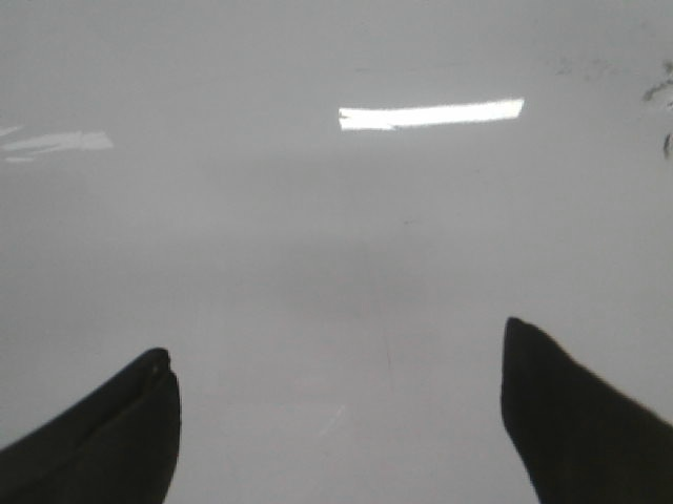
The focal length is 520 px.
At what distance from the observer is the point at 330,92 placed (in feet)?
1.09

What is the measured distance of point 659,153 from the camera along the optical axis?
0.31 meters

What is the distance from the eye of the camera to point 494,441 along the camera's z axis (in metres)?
0.34

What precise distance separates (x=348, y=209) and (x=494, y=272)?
0.10 metres

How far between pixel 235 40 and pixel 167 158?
3.48 inches

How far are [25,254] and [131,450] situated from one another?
13.34 inches

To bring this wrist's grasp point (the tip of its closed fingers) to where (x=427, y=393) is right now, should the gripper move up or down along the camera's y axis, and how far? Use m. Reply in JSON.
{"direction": "down", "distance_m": 0.069}

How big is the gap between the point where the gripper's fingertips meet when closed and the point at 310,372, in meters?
0.24

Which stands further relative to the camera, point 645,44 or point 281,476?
point 281,476

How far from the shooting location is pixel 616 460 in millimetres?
73

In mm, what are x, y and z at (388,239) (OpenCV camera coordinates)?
(36, 0, 335)

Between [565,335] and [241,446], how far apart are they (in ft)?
0.75

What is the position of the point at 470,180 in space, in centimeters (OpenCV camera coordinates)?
(8.6, -3.8, 32.6)

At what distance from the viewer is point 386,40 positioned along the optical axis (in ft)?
1.07

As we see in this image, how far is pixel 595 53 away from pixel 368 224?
170 millimetres

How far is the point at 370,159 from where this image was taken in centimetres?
33.1

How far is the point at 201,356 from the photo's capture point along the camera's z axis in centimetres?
36.0

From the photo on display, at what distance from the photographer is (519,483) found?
336 mm

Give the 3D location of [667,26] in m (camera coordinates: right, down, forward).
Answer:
(0.197, -0.126, 0.307)

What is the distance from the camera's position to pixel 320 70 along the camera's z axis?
0.33 meters

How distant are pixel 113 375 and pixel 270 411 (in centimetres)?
11.7

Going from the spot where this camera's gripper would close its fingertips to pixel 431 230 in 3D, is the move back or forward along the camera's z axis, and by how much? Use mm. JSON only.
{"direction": "forward", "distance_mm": 214}

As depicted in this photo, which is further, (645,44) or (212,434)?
(212,434)

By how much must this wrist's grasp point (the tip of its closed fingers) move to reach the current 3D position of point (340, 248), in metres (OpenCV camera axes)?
(0.002, -0.026, 0.223)
